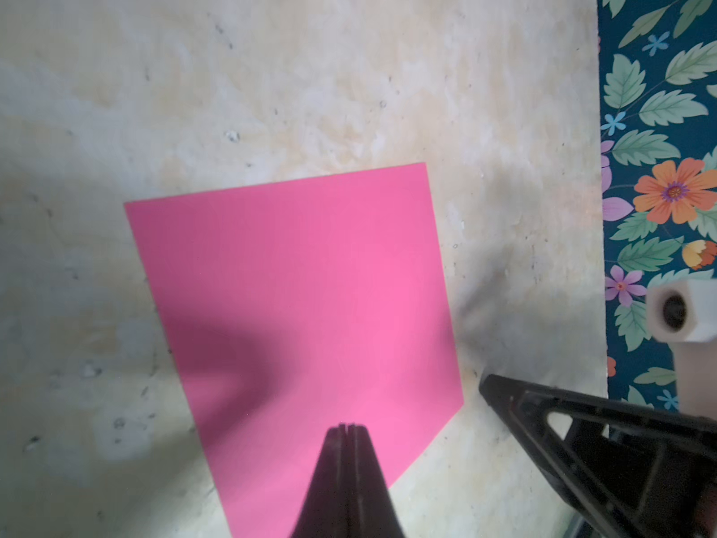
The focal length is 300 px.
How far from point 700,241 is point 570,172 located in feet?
0.937

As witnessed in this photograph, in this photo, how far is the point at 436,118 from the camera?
0.183m

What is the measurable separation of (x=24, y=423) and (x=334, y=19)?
0.169m

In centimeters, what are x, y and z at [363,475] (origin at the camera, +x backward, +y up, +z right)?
(-7.2, -4.6, 0.1)

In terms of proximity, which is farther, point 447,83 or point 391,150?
point 447,83

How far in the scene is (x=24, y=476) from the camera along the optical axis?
0.071 metres

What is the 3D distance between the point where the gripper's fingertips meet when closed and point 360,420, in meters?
0.048

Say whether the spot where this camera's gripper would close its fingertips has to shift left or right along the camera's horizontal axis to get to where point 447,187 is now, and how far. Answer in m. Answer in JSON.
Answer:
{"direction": "right", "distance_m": 0.058}

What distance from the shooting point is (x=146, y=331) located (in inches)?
3.44

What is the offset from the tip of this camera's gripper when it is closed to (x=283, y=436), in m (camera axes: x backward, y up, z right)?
(-0.021, -0.010, -0.027)

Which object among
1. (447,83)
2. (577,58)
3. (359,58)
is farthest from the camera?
(577,58)

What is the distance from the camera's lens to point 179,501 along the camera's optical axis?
0.093m

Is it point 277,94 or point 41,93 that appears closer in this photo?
point 41,93

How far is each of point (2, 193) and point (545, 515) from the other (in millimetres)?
420

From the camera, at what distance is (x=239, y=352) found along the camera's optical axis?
0.105 m

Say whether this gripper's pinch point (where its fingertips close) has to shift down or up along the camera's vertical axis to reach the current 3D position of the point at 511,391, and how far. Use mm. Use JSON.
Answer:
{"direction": "down", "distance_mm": 20}

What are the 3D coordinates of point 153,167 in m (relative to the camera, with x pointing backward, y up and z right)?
(-0.089, 0.028, -0.062)

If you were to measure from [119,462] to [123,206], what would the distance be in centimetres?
6.8

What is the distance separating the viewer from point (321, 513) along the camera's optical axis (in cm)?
6.2

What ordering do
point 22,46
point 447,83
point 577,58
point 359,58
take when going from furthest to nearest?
point 577,58 > point 447,83 > point 359,58 > point 22,46

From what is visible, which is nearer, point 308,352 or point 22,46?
point 22,46

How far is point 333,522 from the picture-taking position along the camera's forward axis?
0.199ft

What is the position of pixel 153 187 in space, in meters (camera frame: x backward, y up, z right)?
(-0.089, 0.023, -0.062)

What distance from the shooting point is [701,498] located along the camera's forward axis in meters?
0.115

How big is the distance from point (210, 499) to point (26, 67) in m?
0.126

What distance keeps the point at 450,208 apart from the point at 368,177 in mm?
70

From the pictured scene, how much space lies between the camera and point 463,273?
20.0 centimetres
